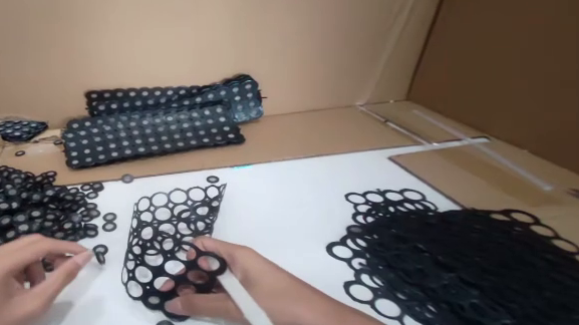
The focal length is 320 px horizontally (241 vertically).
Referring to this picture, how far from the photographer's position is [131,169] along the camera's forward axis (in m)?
0.464

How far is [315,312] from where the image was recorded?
26.7 cm

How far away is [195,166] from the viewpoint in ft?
1.625

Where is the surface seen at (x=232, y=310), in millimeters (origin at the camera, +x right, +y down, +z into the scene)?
(-45, 156, 262)

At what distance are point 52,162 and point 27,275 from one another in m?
0.300

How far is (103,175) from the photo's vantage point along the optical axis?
0.441 meters

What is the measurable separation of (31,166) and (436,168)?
630 millimetres

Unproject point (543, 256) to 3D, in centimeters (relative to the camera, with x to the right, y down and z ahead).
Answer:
(22.2, 11.9, 44.3)

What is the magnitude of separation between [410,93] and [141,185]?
591 millimetres

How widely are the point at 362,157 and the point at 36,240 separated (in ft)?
1.627

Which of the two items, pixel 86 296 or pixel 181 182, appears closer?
pixel 86 296

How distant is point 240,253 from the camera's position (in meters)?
0.298

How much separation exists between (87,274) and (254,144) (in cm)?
37.6

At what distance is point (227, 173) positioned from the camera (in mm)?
499

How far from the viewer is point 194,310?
0.269 meters

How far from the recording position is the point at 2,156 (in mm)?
434

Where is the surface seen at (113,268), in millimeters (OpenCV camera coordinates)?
(-184, 160, 315)

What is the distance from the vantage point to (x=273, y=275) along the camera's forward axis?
0.287 meters

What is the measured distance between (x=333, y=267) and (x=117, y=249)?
23.8 centimetres
